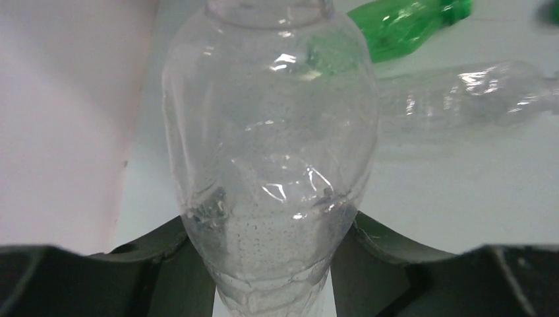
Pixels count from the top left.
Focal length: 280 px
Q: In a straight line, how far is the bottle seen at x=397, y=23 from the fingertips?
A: 0.224 m
